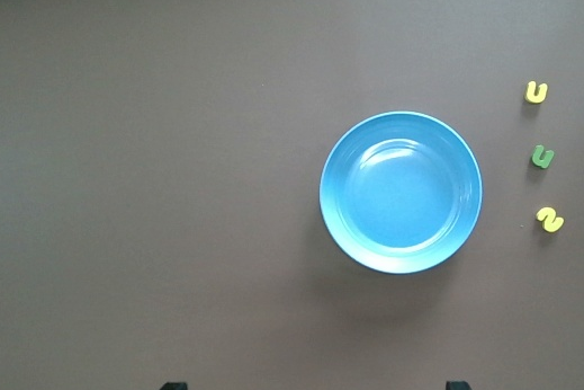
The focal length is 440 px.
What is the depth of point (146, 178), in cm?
56.0
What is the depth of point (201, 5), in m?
0.54
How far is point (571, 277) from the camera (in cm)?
56.3
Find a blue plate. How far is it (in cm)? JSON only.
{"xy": [401, 186], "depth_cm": 54.9}
